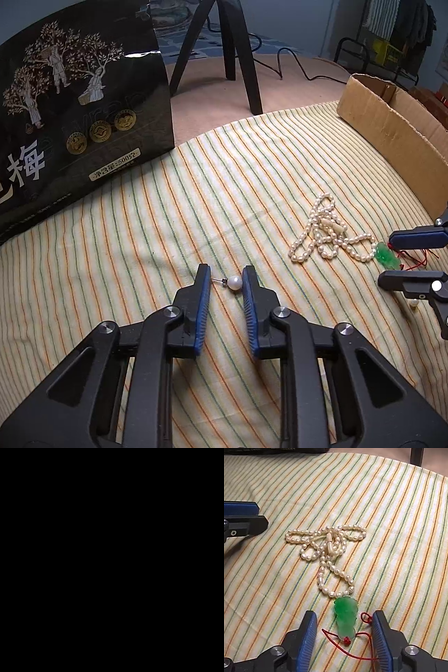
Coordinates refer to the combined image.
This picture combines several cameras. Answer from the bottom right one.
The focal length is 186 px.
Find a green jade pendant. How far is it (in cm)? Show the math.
Position in the image: (345, 616)
Edge pixels: (345, 595), (348, 645)
Size in pixels = sqrt((348 - 345)^2 + (645 - 595)^2) = 50 px
Actual size ≈ 3.5 cm
Distance = focal length * actual size / size in pixels = 186 * 3.5 / 50 = 13.0 cm
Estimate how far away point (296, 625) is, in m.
0.12
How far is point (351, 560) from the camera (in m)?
0.14
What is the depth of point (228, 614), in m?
0.13
